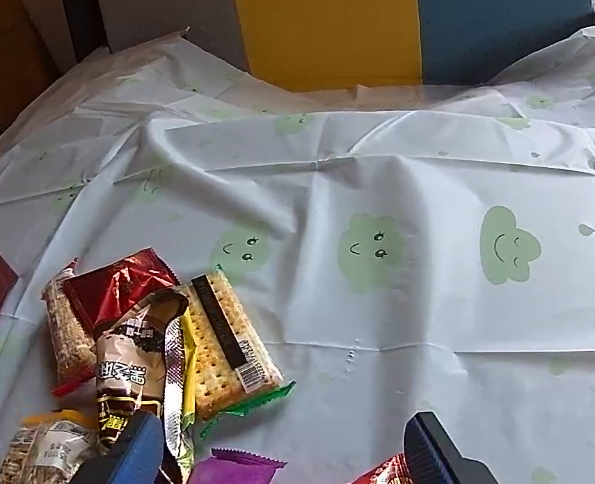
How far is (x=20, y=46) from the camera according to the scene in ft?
3.78

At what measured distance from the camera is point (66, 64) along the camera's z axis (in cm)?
132.7

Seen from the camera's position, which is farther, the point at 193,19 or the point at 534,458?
the point at 193,19

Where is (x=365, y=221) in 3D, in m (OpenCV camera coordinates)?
(0.048, -0.015, 0.303)

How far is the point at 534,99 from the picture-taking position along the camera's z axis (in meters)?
0.60

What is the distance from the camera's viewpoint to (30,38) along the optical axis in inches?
46.97

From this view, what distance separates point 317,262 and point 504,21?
0.74 meters

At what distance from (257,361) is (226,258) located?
100 millimetres

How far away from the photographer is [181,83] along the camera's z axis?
0.70 m

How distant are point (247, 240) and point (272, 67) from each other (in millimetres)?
703

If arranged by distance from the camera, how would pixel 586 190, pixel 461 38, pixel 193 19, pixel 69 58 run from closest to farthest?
pixel 586 190
pixel 461 38
pixel 193 19
pixel 69 58

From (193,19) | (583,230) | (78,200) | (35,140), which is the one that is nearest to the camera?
(583,230)

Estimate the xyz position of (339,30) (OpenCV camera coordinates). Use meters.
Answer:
(0.090, -0.443, 0.814)

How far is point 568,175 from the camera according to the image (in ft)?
0.99

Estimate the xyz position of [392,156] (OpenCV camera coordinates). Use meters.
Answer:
(0.077, -0.071, 0.340)

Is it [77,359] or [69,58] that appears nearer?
[77,359]

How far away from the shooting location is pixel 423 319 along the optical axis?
240 millimetres

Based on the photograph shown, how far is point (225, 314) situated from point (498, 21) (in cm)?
80.1

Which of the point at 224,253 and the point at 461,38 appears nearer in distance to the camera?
the point at 224,253

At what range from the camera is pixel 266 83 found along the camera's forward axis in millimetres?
856

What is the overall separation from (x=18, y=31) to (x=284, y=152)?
1.39m

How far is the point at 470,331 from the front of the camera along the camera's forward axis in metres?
0.23

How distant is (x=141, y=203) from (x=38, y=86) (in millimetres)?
1291
